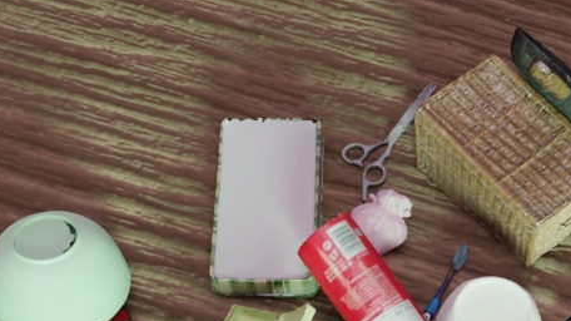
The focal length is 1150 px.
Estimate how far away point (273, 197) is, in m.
1.214
